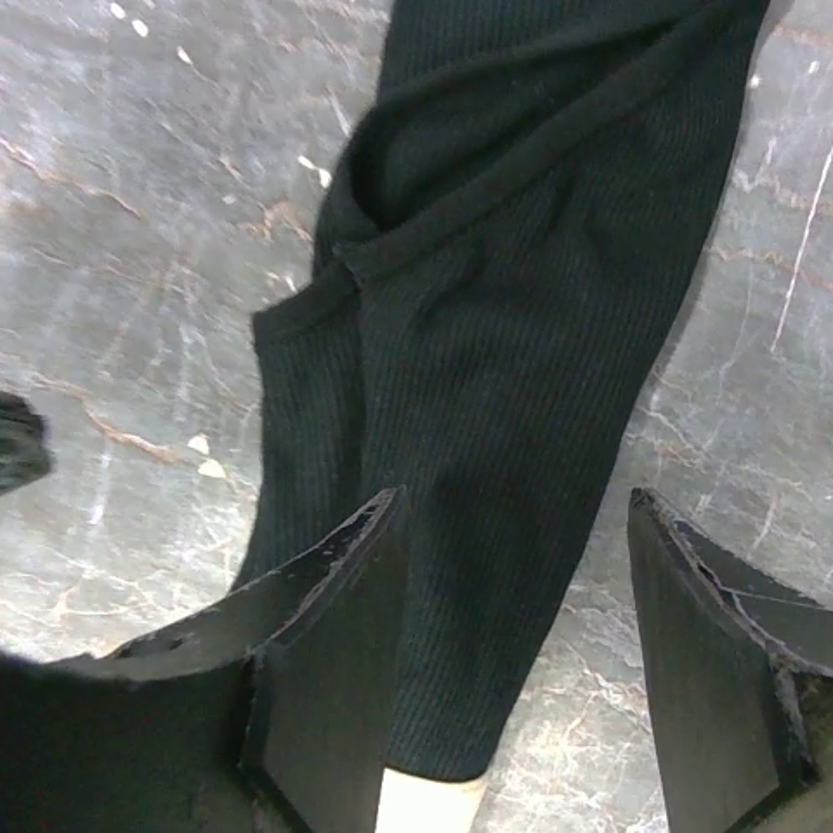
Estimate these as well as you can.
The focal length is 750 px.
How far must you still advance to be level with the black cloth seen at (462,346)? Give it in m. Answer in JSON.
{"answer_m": 0.029}
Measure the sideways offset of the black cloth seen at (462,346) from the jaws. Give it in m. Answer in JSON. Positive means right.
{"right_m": -0.012}
